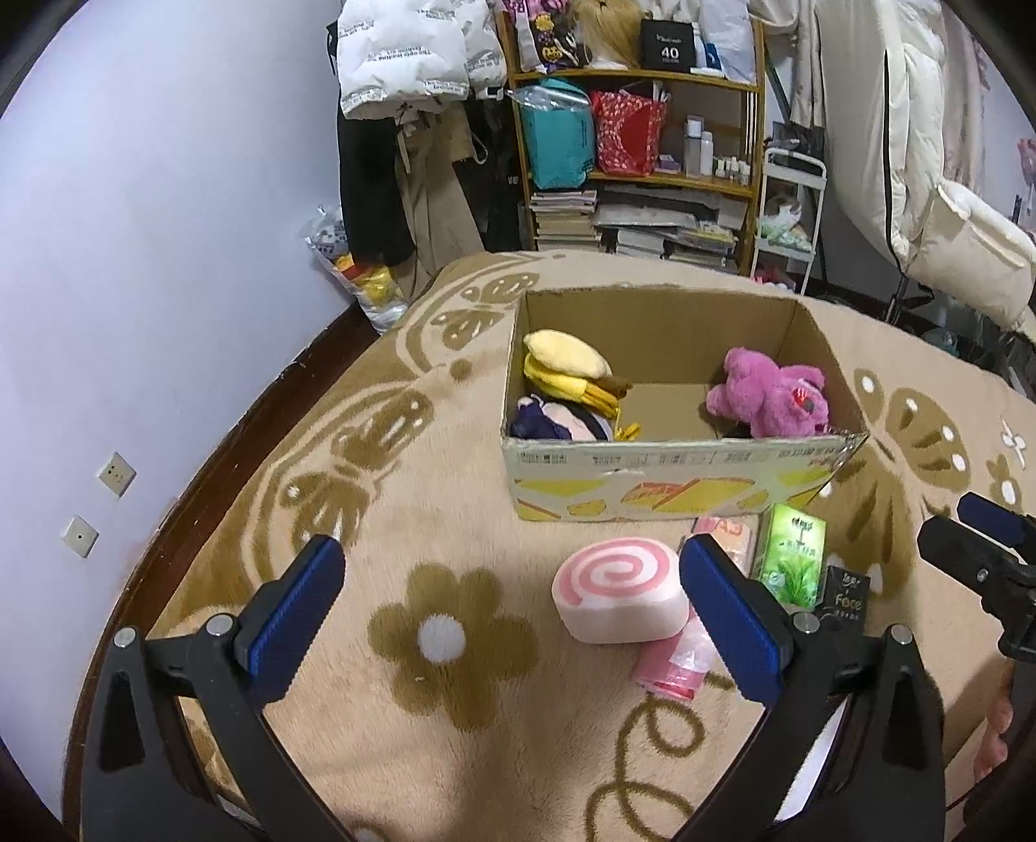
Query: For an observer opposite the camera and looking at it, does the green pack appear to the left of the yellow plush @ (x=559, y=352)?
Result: Yes
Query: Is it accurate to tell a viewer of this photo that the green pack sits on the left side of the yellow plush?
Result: No
